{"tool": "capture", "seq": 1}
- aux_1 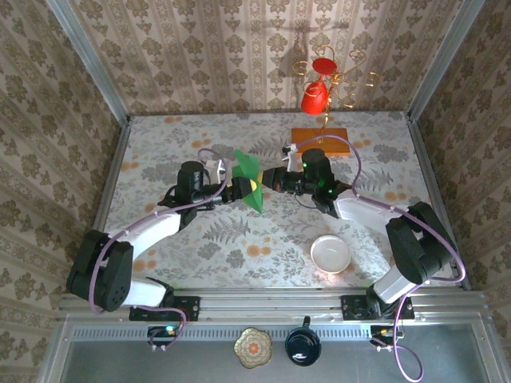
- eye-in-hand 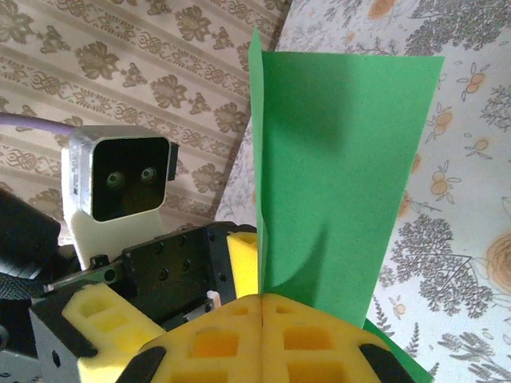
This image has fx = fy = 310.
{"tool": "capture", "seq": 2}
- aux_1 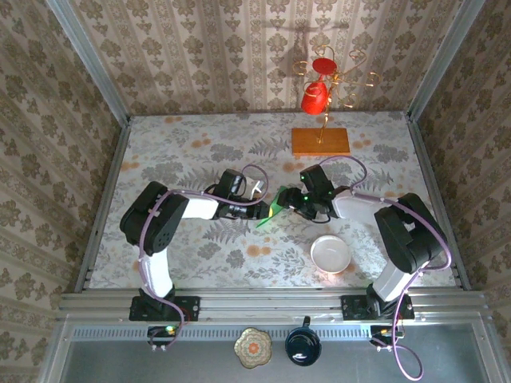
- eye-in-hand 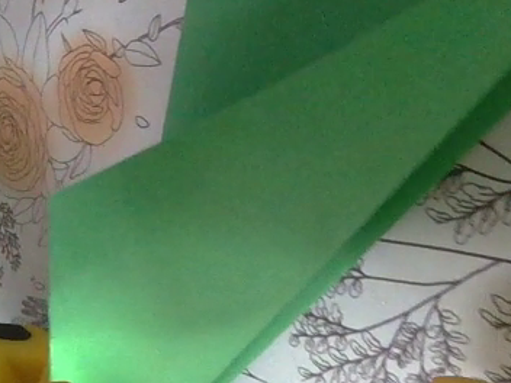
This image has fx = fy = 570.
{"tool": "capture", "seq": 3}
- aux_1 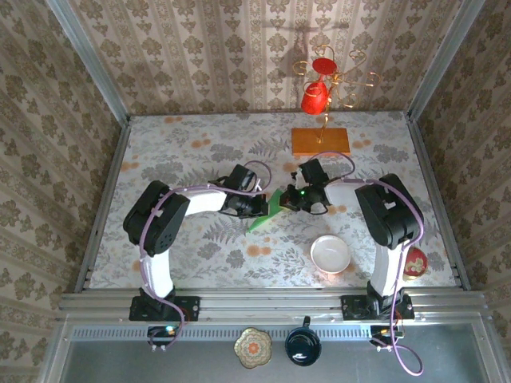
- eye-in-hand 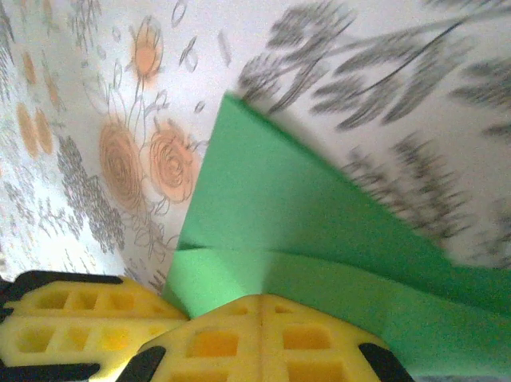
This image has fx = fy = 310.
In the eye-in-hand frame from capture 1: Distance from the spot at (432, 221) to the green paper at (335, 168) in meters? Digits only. 0.198
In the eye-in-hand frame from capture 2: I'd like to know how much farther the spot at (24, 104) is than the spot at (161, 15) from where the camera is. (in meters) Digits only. 0.037
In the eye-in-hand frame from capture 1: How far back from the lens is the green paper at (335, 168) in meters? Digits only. 0.091
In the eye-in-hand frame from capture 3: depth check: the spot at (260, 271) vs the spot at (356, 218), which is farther spot at (260, 271)
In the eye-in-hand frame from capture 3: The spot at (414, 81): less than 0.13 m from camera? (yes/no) Yes
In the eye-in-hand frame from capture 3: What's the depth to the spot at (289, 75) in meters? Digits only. 0.070
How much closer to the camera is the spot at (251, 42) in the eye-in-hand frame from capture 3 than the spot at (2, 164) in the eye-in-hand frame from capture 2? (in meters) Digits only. 0.104
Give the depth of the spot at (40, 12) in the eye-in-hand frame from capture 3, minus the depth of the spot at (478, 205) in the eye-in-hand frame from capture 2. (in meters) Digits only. 0.063
